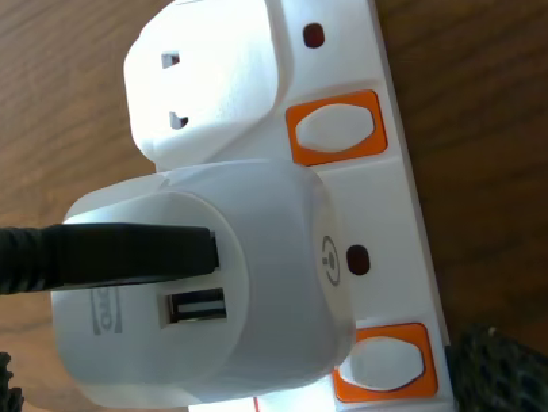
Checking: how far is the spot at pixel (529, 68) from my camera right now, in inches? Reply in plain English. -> The spot at pixel (529, 68) appears at a camera distance of 4.5 inches.
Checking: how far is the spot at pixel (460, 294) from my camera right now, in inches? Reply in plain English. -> The spot at pixel (460, 294) appears at a camera distance of 4.6 inches.
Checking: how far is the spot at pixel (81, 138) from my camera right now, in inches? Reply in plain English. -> The spot at pixel (81, 138) appears at a camera distance of 7.0 inches.
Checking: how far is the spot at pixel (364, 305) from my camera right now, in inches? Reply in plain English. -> The spot at pixel (364, 305) appears at a camera distance of 4.0 inches.
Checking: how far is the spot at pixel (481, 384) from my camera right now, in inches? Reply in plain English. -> The spot at pixel (481, 384) appears at a camera distance of 3.3 inches.
